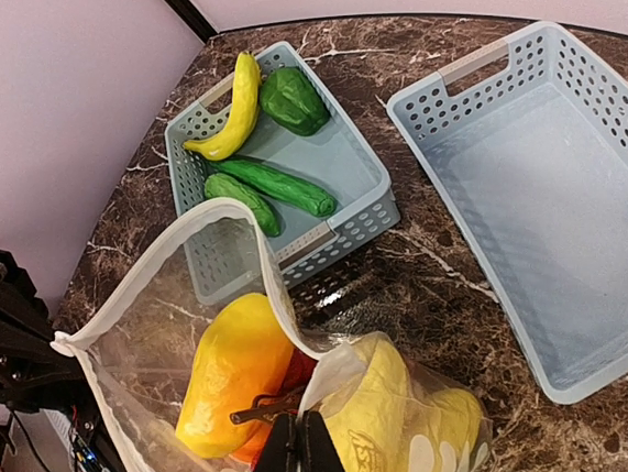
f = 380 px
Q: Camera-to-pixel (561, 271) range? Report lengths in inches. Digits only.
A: 11.2
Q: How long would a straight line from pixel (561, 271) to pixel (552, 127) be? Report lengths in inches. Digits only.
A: 6.2
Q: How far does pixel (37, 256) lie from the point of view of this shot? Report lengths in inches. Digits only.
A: 22.5
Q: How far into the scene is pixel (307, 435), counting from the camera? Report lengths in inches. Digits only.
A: 3.1
